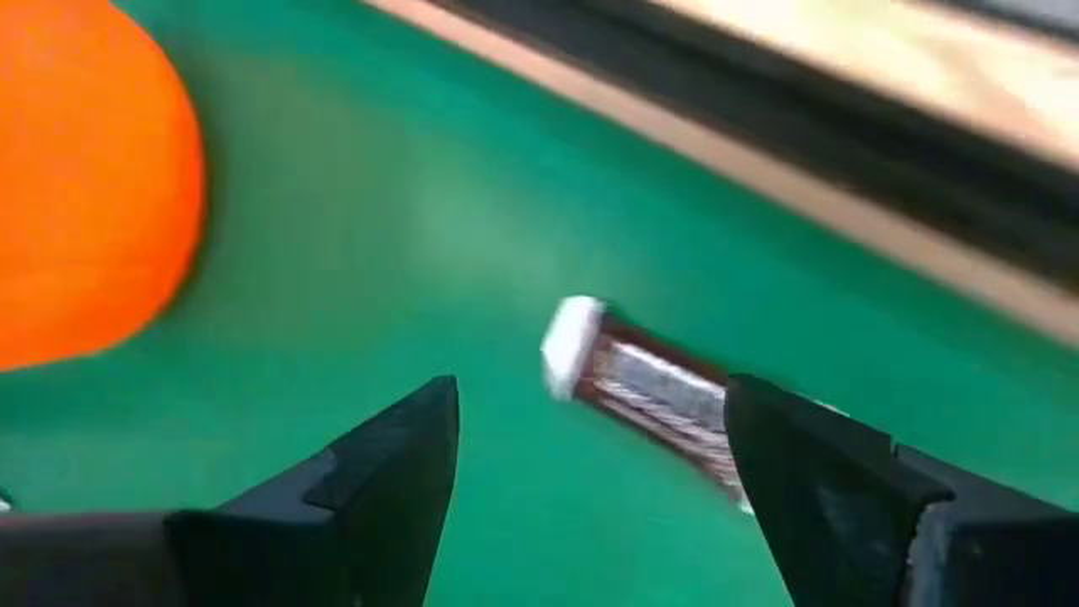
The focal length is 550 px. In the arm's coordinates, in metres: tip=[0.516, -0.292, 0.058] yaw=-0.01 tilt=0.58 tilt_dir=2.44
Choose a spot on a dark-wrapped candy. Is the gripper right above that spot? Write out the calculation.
Dark-wrapped candy: at (649, 388)
Going straight down, the gripper lands at: (657, 374)
Gap right in the image ≈ -0.002 m
Gap up in the image ≈ -0.004 m
Image right, in the arm's axes = (cos(yaw), sin(yaw)) = (cos(-0.01), sin(-0.01)) = (1.000, -0.010)
Image up, in the arm's axes = (-sin(yaw), cos(yaw)) = (0.010, 1.000)
Move = gap right × image right + gap up × image up = -0.002 × (1.000, -0.010) + (-0.004) × (0.010, 1.000) = (-0.002, -0.004) m
New position = tip + move = (0.516, -0.292) + (-0.002, -0.004) = (0.514, -0.296) m
Length of the move = √((-0.002)² + (-0.004)²) = 0.004 m
Lined up (within 0.02 m)? 0.004 < 0.02, so yes
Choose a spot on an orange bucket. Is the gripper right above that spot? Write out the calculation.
Orange bucket: at (85, 186)
Going straight down, the gripper lands at: (657, 374)
Gap right in the image ≈ -0.177 m
Gap up in the image ≈ 0.056 m
Image right, in the arm's axes = (cos(yaw), sin(yaw)) = (cos(-0.01), sin(-0.01)) = (1.000, -0.010)
Image up, in the arm's axes = (-sin(yaw), cos(yaw)) = (0.010, 1.000)
Move = gap right × image right + gap up × image up = -0.177 × (1.000, -0.010) + 0.056 × (0.010, 1.000) = (-0.176, 0.058) m
New position = tip + move = (0.516, -0.292) + (-0.176, 0.058) = (0.340, -0.234) m
Length of the move = √((-0.176)² + 0.058²) = 0.185 m
Lined up (within 0.02 m)? 0.185 ≥ 0.02, so no
